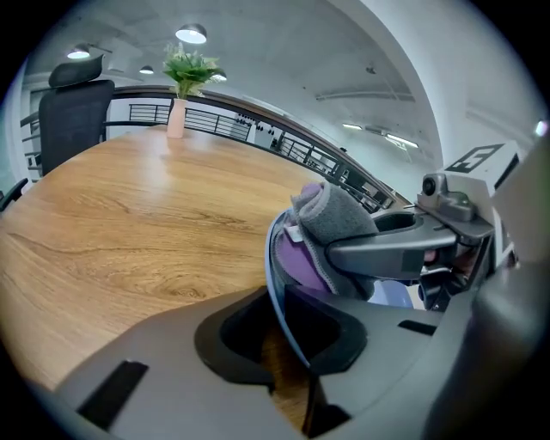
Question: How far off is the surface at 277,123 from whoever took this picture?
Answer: 69.0 cm

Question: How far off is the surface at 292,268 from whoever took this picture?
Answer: 11.5 cm

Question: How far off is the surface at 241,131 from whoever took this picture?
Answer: 452.9 cm

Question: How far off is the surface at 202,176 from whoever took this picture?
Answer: 21.5 cm

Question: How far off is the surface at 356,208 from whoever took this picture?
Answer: 9.1 cm

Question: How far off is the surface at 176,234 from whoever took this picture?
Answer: 11.4 cm

